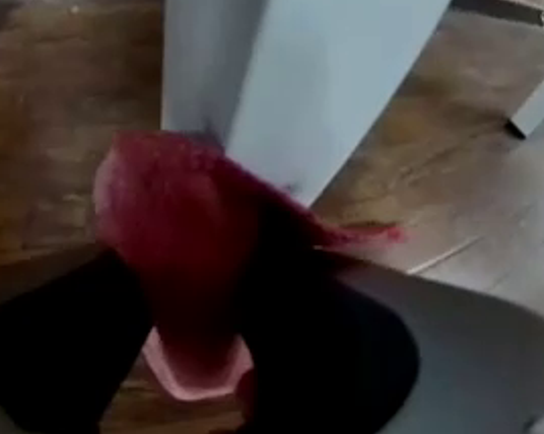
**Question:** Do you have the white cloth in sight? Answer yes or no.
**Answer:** no

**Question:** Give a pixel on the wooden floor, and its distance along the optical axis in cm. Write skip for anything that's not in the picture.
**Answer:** (13, 88), 31.9cm

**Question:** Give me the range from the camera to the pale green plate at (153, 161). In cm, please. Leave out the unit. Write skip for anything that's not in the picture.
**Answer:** skip

